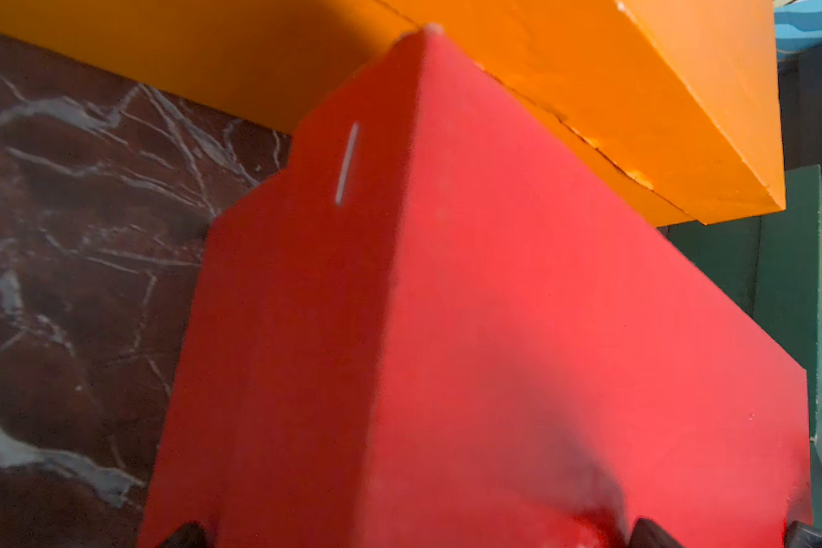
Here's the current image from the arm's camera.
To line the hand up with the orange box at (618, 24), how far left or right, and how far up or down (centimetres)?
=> Right 5.0 cm; up 9.9 cm.
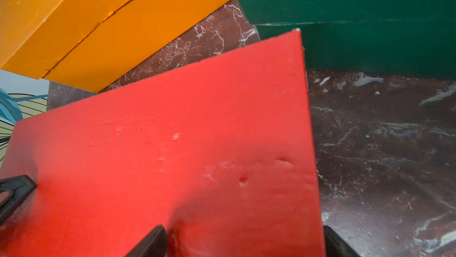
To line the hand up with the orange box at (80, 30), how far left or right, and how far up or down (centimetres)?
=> Left 21.3 cm; up 10.0 cm.
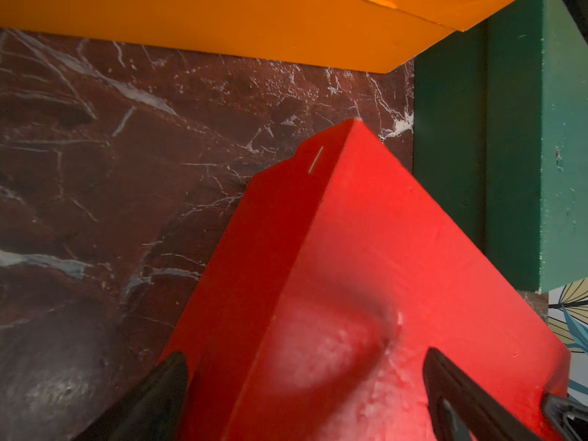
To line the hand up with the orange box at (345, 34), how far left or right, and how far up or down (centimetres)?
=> Right 3.1 cm; up 12.0 cm.
